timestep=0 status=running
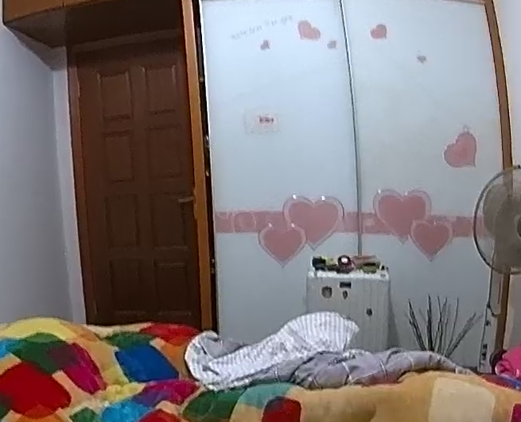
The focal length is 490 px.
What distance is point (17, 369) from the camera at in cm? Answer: About 92 centimetres
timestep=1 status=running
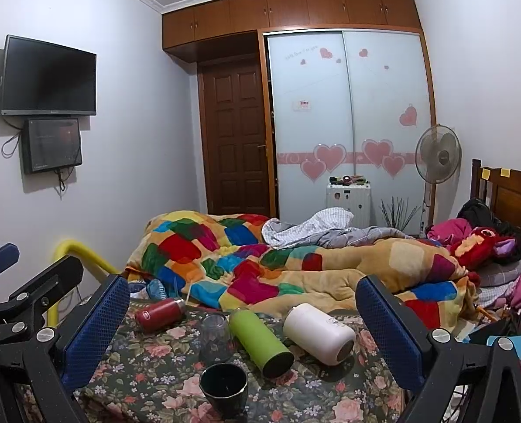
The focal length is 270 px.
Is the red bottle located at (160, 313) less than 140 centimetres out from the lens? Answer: Yes
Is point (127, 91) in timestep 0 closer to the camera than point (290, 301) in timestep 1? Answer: No
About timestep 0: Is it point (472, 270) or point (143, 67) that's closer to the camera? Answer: Point (472, 270)
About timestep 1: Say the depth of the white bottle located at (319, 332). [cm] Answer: About 45 centimetres
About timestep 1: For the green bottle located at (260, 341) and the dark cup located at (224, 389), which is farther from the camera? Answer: The green bottle
